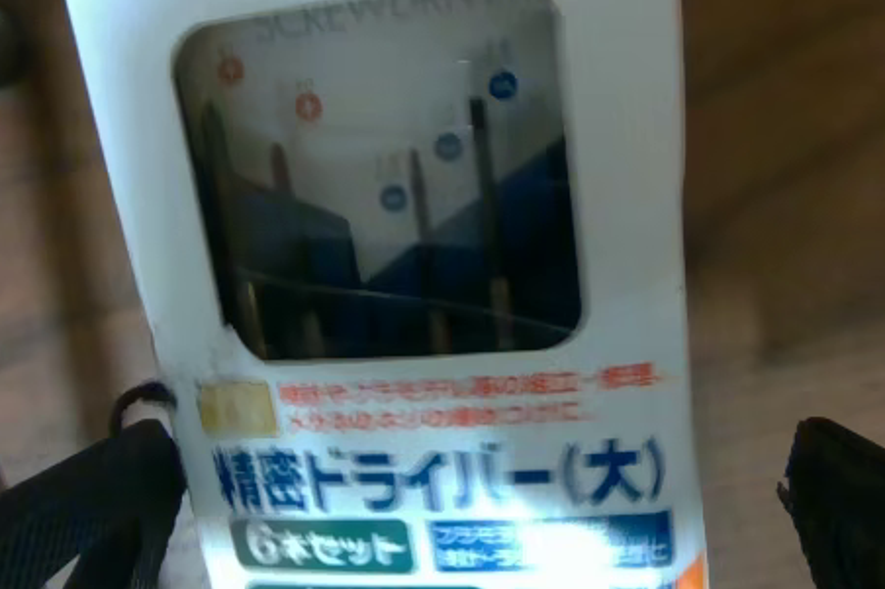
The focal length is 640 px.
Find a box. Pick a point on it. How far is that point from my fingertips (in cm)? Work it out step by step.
Where the fingertips would meet: at (476, 473), depth ≈ 9.5 cm
Box: at (380, 59), depth ≈ 7.7 cm
Ahead = object depth − fingertip depth = 7.7 − 9.5 = -1.8 cm
Right of the fingertips ≈ -1.2 cm
Down from the fingertips ≈ -5.7 cm
Distance = √(ahead² + right² + down²) = √((-1.8)² + (-1.2)² + (-5.7)²) = 6.1 cm
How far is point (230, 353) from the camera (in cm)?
8.3
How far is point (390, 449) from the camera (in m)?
0.084
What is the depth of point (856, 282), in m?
0.107
